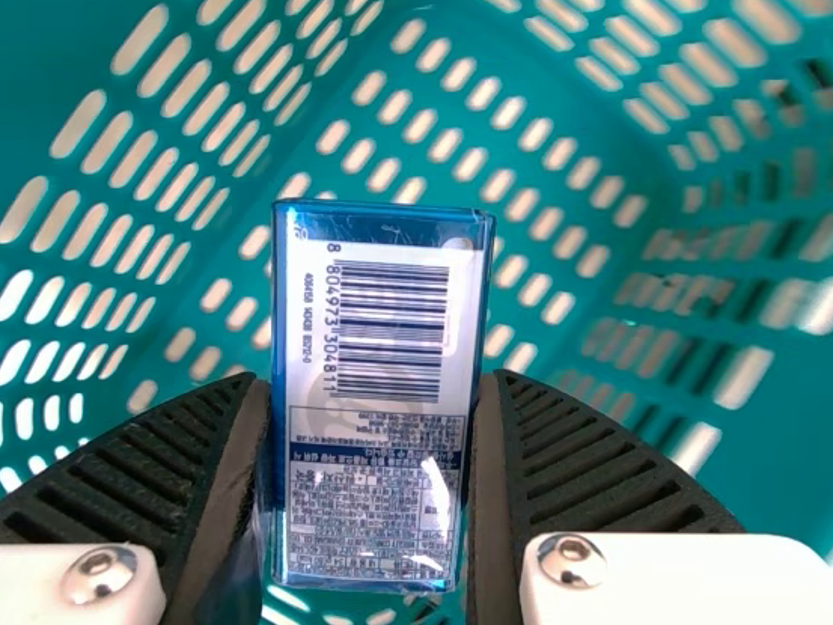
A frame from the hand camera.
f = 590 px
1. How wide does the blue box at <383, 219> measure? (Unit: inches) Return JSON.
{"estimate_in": 1.6}
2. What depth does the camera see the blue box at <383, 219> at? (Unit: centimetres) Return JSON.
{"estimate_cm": 10.6}
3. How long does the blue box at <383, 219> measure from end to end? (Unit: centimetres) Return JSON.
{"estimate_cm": 7.9}
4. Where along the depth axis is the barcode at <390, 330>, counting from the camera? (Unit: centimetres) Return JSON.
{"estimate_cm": 11.1}
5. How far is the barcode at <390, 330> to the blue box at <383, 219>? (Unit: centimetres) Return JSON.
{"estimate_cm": 2.1}
